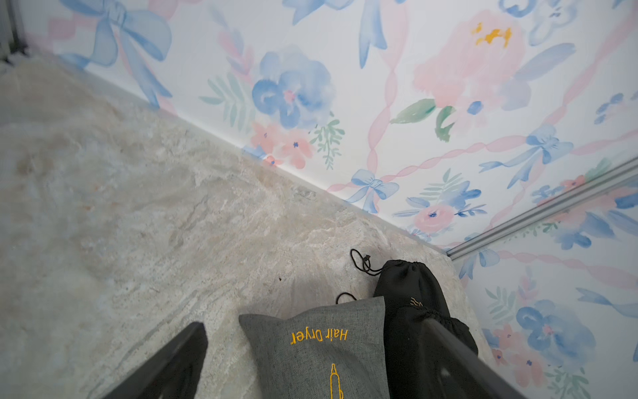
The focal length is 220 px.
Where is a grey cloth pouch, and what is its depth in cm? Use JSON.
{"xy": [320, 356], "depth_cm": 25.5}
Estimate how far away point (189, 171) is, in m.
0.368
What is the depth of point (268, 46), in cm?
36.5
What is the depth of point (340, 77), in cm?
40.4
